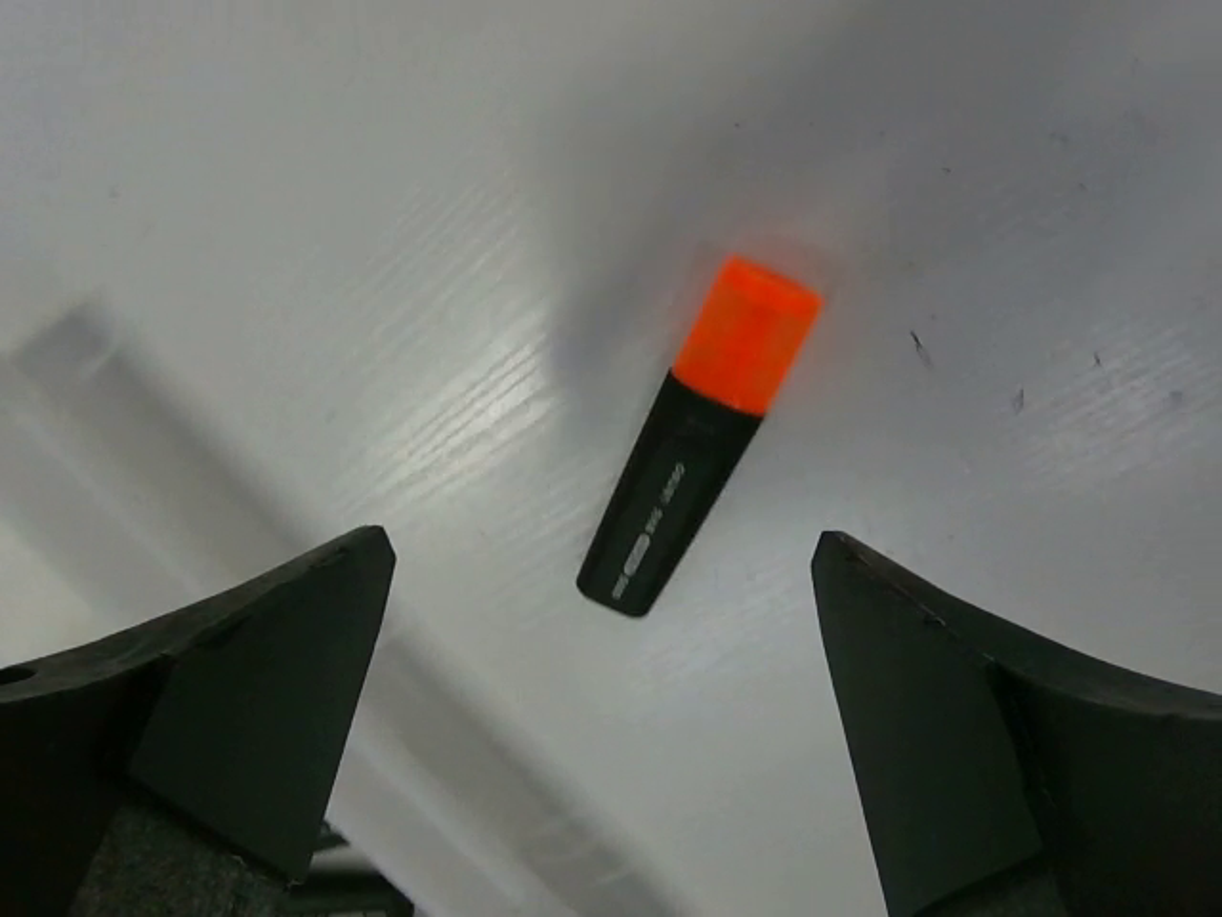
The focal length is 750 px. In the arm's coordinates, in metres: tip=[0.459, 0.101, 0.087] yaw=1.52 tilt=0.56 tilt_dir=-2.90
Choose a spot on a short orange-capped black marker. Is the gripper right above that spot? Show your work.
Short orange-capped black marker: at (757, 316)
Going straight down, the gripper lands at: (644, 460)
Gap right in the image ≈ 0.027 m
Gap up in the image ≈ 0.039 m
Image right, in the arm's axes = (cos(yaw), sin(yaw)) = (cos(1.52), sin(1.52)) = (0.051, 0.999)
Image up, in the arm's axes = (-sin(yaw), cos(yaw)) = (-0.999, 0.051)
Move = gap right × image right + gap up × image up = 0.027 × (0.051, 0.999) + 0.039 × (-0.999, 0.051) = (-0.038, 0.029) m
Target = tip + move = (0.459, 0.101) + (-0.038, 0.029) = (0.421, 0.130) m
Distance to move = √((-0.038)² + 0.029²) = 0.048 m
Lined up (within 0.02 m)? 0.048 ≥ 0.02, so no
